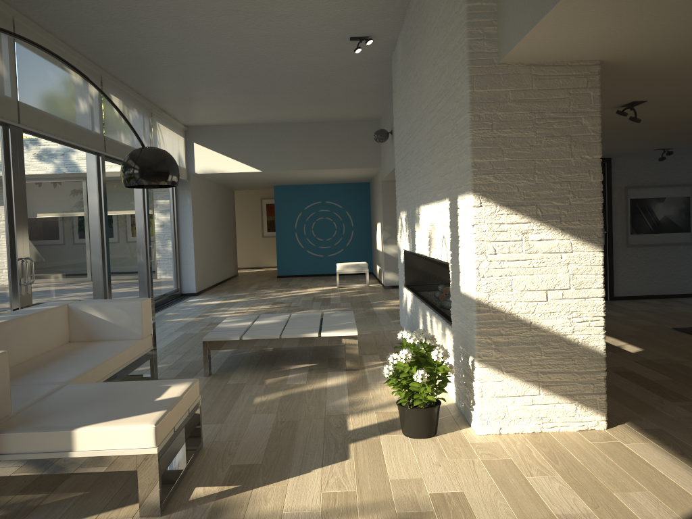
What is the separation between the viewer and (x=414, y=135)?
16.9 ft

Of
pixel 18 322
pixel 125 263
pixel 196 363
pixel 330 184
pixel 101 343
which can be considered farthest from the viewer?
pixel 330 184

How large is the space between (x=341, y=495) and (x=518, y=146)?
1.92 metres

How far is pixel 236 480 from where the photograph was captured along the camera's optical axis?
2.72 meters

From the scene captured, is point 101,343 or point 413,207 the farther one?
point 413,207

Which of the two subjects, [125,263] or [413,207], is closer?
[413,207]

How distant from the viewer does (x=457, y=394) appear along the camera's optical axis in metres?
3.72

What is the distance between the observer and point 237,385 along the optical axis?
441 centimetres

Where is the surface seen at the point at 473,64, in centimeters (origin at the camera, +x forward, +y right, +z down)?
(311, 66, -97)

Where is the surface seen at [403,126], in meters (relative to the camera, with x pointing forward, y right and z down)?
(6.01, 0.57, -1.25)

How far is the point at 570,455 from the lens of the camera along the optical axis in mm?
2866

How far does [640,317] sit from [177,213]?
764 centimetres

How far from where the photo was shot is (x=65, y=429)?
2388 mm

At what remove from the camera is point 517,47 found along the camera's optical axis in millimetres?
2845

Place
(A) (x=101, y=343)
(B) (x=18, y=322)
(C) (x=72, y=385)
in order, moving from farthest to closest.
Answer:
(A) (x=101, y=343) → (B) (x=18, y=322) → (C) (x=72, y=385)

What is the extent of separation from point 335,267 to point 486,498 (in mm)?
11895

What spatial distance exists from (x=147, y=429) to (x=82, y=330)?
2.26 metres

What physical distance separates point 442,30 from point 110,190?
517cm

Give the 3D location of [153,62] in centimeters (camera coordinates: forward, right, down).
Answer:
(668, -215, -211)

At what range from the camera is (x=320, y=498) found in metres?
2.51

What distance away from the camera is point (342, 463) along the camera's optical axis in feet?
9.44

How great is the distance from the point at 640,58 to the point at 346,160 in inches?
309

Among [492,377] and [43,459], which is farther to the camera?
[492,377]
